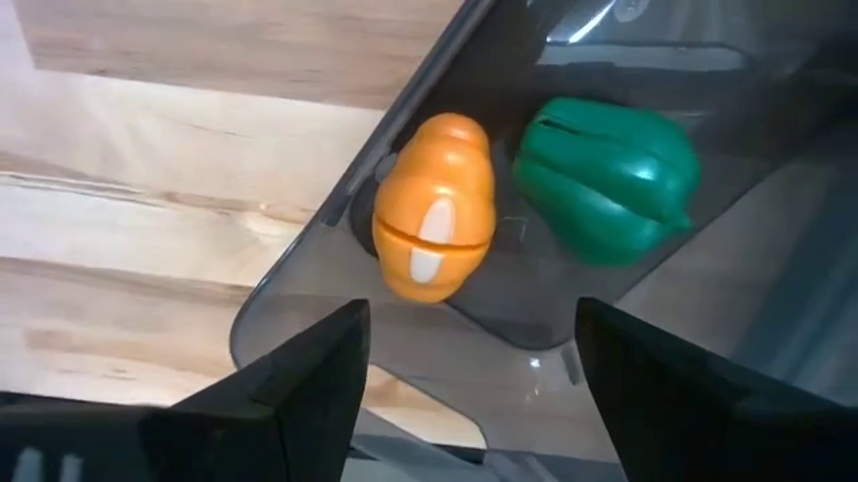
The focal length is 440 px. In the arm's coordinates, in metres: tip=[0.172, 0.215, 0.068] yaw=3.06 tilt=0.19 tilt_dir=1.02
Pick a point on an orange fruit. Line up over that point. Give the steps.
Orange fruit: at (432, 208)
Where the gripper would land: (480, 232)
Gap right in the picture ≈ -0.016 m
Gap up in the picture ≈ 0.009 m
Picture right, in the arm's axes = (cos(yaw), sin(yaw)) = (cos(3.06), sin(3.06)) = (-0.997, 0.082)
Picture up, in the arm's axes = (-sin(yaw), cos(yaw)) = (-0.082, -0.997)
Move = gap right × picture right + gap up × picture up = -0.016 × (-0.997, 0.082) + 0.009 × (-0.082, -0.997) = (0.015, -0.010) m
Goal = tip + move = (0.172, 0.215) + (0.015, -0.010) = (0.187, 0.205) m
Distance to move = √(0.015² + (-0.010)²) = 0.018 m
Lined up to begin with (within 0.02 m)? 0.018 < 0.02, so yes
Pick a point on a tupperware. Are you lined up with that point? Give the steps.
Tupperware: at (309, 273)
Where the gripper would land: (480, 232)
Gap right in the picture ≈ -0.076 m
Gap up in the picture ≈ -0.042 m
Picture right, in the arm's axes = (cos(yaw), sin(yaw)) = (cos(3.06), sin(3.06)) = (-0.997, 0.082)
Picture up, in the arm's axes = (-sin(yaw), cos(yaw)) = (-0.082, -0.997)
Move = gap right × picture right + gap up × picture up = -0.076 × (-0.997, 0.082) + (-0.042) × (-0.082, -0.997) = (0.079, 0.036) m
Goal = tip + move = (0.172, 0.215) + (0.079, 0.036) = (0.251, 0.251) m
Distance to move = √(0.079² + 0.036²) = 0.087 m
Lined up (within 0.02 m)? 0.087 ≥ 0.02, so no
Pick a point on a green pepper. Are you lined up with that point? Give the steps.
Green pepper: at (606, 177)
Where the gripper would land: (480, 232)
Gap right in the picture ≈ 0.035 m
Gap up in the picture ≈ 0.024 m
Picture right, in the arm's axes = (cos(yaw), sin(yaw)) = (cos(3.06), sin(3.06)) = (-0.997, 0.082)
Picture up, in the arm's axes = (-sin(yaw), cos(yaw)) = (-0.082, -0.997)
Move = gap right × picture right + gap up × picture up = 0.035 × (-0.997, 0.082) + 0.024 × (-0.082, -0.997) = (-0.037, -0.021) m
Goal = tip + move = (0.172, 0.215) + (-0.037, -0.021) = (0.135, 0.194) m
Distance to move = √((-0.037)² + (-0.021)²) = 0.043 m
Lined up (within 0.02 m)? 0.043 ≥ 0.02, so no
